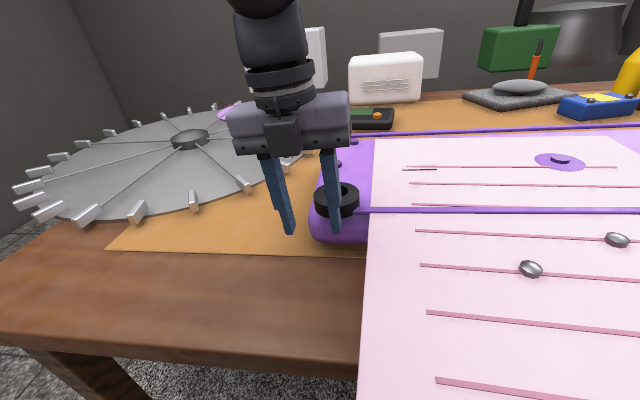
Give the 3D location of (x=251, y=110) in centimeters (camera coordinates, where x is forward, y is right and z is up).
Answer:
(28.7, -7.1, 9.2)

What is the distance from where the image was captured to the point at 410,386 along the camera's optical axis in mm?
215

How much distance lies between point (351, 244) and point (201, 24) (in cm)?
262.6

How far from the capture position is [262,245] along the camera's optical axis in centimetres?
48.3

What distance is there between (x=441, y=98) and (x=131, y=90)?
290.5 centimetres

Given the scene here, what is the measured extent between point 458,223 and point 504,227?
53 millimetres

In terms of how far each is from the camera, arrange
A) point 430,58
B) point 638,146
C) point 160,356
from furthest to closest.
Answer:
point 430,58, point 638,146, point 160,356

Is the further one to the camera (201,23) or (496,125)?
(201,23)

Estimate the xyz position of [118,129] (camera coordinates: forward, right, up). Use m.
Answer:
(2.825, -2.050, 0.717)

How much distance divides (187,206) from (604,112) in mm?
1140

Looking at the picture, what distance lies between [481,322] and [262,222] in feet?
1.283

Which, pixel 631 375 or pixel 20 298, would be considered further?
pixel 20 298

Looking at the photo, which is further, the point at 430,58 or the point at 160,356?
the point at 430,58

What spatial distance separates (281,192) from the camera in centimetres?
35.1

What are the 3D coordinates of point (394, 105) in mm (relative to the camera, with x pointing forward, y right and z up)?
(1107, 297, 377)

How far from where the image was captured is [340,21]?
85.75 inches

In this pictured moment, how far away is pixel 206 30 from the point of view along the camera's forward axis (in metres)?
2.339

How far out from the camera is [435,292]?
0.283 m

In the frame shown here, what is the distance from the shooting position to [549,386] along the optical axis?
207mm

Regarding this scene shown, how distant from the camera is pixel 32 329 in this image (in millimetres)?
387

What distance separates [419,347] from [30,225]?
283.0 cm

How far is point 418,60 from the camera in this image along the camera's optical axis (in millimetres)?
1012

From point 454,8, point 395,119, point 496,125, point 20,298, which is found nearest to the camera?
point 20,298
